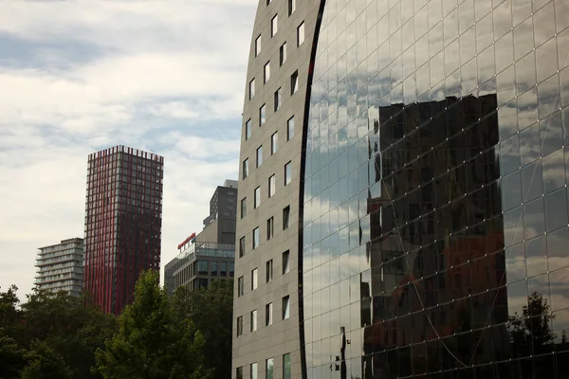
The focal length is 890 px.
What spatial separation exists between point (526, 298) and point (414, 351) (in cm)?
930

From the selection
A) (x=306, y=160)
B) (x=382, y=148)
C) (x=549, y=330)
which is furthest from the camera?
(x=306, y=160)

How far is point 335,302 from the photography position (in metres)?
52.4

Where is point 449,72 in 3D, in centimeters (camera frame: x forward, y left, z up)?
(4094, -754, 536)

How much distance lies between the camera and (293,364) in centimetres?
5772

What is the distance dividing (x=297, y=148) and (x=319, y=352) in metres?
14.2

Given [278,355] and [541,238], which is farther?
[278,355]

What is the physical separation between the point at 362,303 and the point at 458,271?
10663 millimetres

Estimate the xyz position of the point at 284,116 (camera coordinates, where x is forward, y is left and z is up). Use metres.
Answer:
(63.69, -0.03, 5.24)

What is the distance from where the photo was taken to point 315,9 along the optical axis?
59156 mm

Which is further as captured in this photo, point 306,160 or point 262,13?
point 262,13

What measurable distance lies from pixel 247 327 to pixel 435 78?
3156 centimetres

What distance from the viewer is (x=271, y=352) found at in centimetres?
6206

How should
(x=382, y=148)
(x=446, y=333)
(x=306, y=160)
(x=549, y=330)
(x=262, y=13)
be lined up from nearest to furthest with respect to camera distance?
(x=549, y=330) → (x=446, y=333) → (x=382, y=148) → (x=306, y=160) → (x=262, y=13)

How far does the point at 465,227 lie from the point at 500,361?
19.9 feet

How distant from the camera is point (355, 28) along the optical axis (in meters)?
52.5

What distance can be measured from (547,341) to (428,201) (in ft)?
34.2

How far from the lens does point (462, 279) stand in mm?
38562

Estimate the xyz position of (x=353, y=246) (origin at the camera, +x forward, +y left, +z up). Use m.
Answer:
(50.47, -3.88, -3.24)

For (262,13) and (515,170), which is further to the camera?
(262,13)

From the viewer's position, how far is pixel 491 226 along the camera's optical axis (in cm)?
3675

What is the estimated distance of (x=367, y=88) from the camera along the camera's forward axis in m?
50.0

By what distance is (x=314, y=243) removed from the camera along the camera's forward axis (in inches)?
2221
